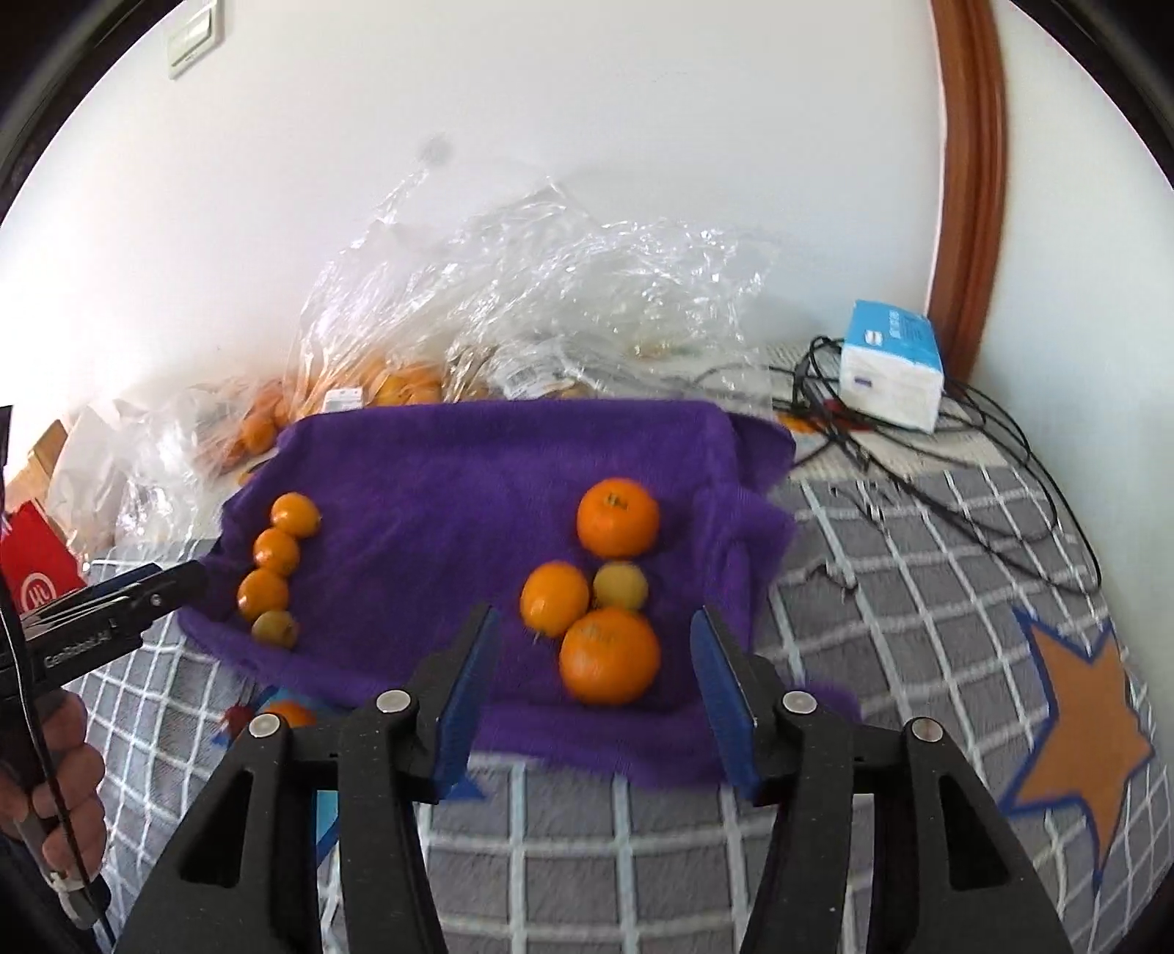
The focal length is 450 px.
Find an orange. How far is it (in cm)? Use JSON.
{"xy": [609, 657], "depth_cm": 16.7}
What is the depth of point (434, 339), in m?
0.367
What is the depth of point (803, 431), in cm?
31.1
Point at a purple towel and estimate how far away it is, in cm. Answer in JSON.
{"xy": [442, 505], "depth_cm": 27.6}
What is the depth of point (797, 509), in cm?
24.6
